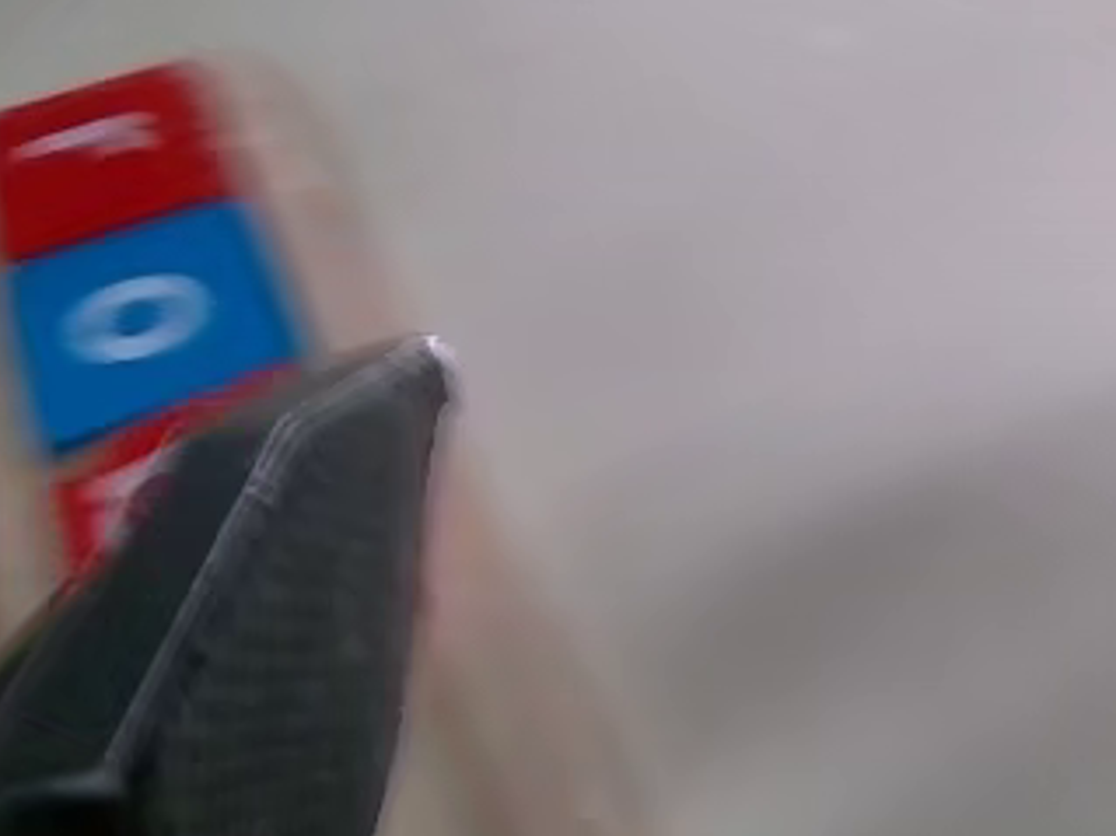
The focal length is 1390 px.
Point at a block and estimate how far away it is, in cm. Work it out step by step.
Pixel: (141, 316)
Edge pixels: (19, 367), (266, 269)
Size in the image = sqrt((266 - 19)**2 + (367 - 269)**2) = 266 px
Actual size ~ 3.0 cm
Depth = focal length * actual size / size in the image = 1390 * 3.0 / 266 = 15.7 cm
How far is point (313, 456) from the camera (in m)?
0.076
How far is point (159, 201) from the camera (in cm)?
18.0
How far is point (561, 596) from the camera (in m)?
0.155
